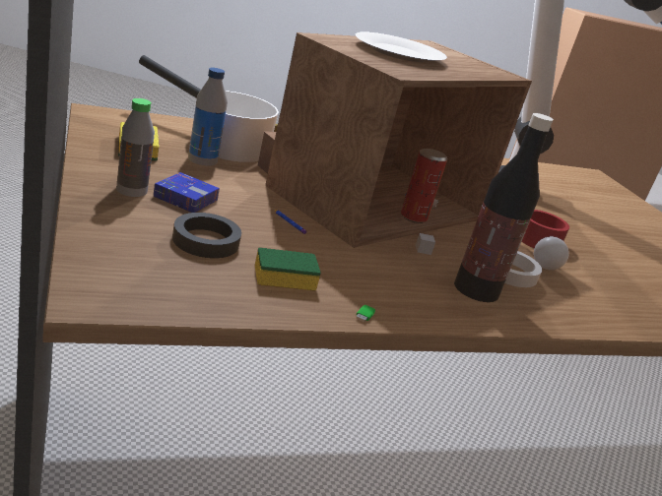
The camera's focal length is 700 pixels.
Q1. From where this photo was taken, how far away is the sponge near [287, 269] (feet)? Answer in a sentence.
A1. The distance between the camera and the sponge near [287, 269] comes out to 3.3 feet.

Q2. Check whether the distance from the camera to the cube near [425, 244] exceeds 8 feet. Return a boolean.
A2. false

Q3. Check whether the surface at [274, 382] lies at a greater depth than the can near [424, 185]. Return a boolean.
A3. true

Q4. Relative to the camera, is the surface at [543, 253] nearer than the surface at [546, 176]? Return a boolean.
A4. true

